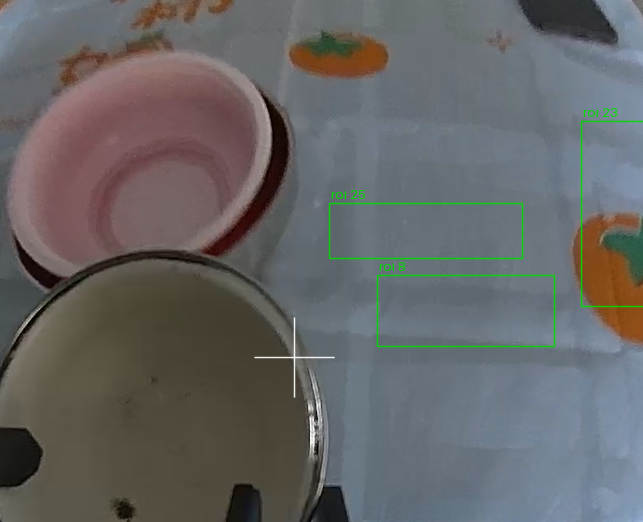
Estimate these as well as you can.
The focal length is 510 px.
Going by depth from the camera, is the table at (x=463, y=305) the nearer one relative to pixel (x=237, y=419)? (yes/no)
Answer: no
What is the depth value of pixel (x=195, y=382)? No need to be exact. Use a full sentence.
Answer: From the look of it, pixel (x=195, y=382) is 6 in from the camera.
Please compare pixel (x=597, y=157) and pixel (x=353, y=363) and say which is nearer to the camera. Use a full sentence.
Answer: In the comparison between pixel (x=597, y=157) and pixel (x=353, y=363), the closer to the camera is pixel (x=353, y=363).
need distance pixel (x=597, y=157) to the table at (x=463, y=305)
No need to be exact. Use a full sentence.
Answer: From pixel (x=597, y=157) to the table at (x=463, y=305) it is 5 in.
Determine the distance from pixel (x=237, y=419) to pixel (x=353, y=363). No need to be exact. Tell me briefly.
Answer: Straight-line distance, pixel (x=237, y=419) to pixel (x=353, y=363): 3 in.
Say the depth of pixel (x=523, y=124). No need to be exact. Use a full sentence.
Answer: Relative to the camera, pixel (x=523, y=124) sits at a depth of 11 in.
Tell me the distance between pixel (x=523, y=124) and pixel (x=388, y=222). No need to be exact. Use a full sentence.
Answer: The actual distance between pixel (x=523, y=124) and pixel (x=388, y=222) is close to 4 in.
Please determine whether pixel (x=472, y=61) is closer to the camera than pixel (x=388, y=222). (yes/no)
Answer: no
